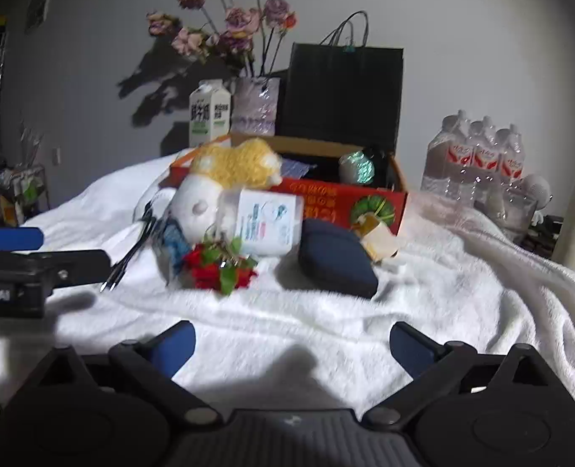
Query: From where this photo was taken, how far away is the cardboard box @ (335, 200) in mm? Number only.
Result: 391
Query: Depth check: which is nearer the camera, the white labelled bottle @ (268, 221) or the spot at pixel (113, 104)?
Result: white labelled bottle @ (268, 221)
Query: Depth comparison between the spot at pixel (465, 315) and the spot at pixel (319, 368): which is farther?
Result: spot at pixel (465, 315)
Query: From where the camera is, is the spot at pixel (193, 123) the more distant one compared to the spot at pixel (382, 292)?
Result: yep
Query: From this vantage point, how far off is the dark blue case @ (335, 258) in mm? Number only.
Result: 262
Query: From this vantage point, how far off is the red artificial flower sprig @ (217, 267) in mm? Number only.
Result: 243
Query: Depth to the spot at pixel (329, 339), please. (Unit: mm) Number only.
Result: 215
